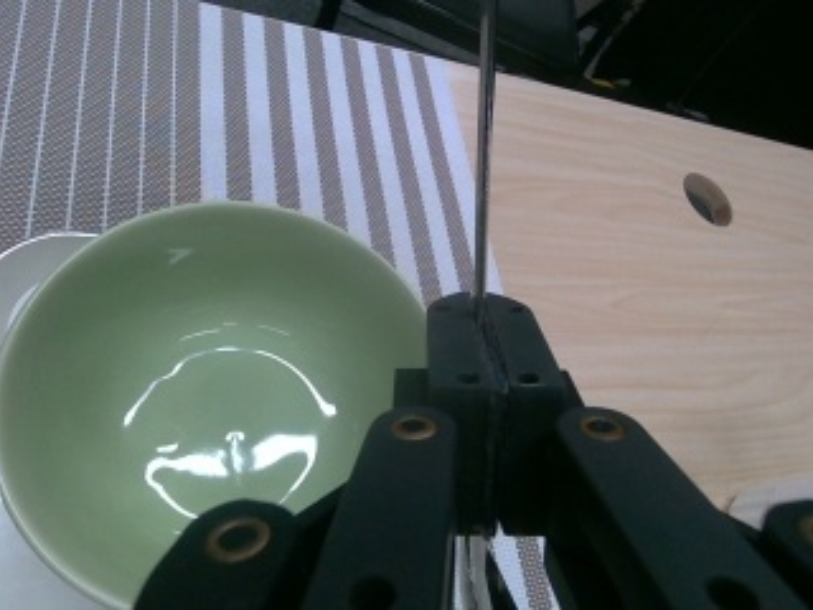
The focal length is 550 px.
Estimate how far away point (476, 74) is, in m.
0.372
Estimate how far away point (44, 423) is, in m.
0.143
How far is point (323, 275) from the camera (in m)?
0.195
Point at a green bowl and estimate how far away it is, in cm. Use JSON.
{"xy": [209, 341], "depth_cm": 20.7}
